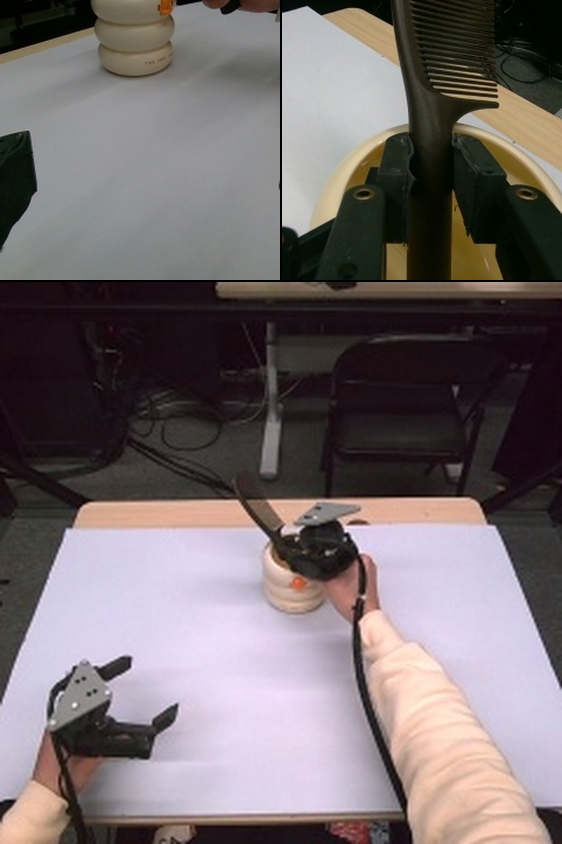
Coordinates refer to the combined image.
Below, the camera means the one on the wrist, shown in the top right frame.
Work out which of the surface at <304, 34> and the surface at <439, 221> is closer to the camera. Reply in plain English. The nearer one is the surface at <439, 221>.
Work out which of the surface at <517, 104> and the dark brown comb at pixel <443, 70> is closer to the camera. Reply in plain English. The nearer one is the dark brown comb at pixel <443, 70>.
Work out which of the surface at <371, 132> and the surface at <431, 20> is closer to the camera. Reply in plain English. The nearer one is the surface at <431, 20>.
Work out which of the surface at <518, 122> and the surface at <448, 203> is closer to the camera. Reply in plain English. The nearer one is the surface at <448, 203>.
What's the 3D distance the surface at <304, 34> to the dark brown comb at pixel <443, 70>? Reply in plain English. About 33 cm.
